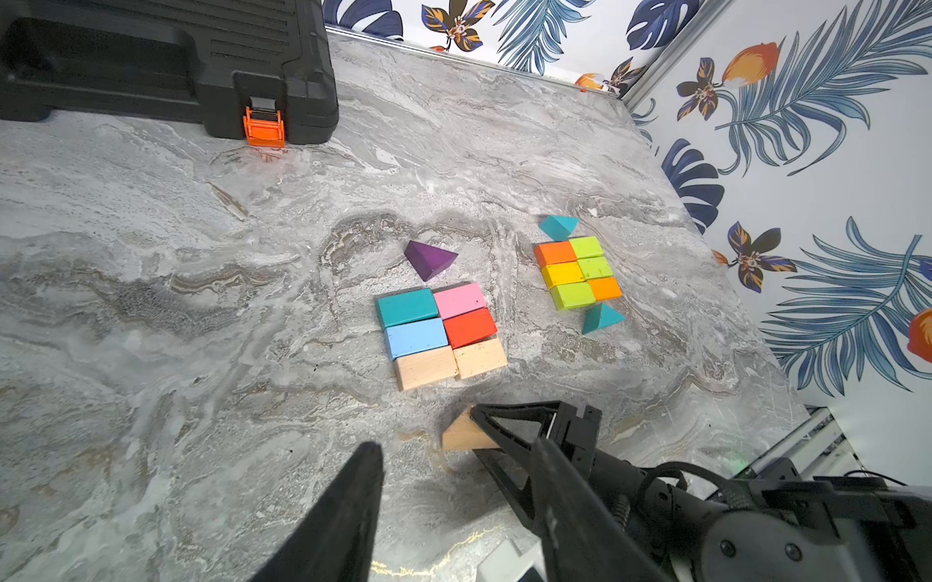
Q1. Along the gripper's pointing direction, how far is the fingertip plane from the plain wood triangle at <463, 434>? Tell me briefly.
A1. Looks like 14.3cm.

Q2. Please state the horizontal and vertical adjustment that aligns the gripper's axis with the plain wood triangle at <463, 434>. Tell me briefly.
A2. Move the gripper 0.4cm right and 16.9cm down.

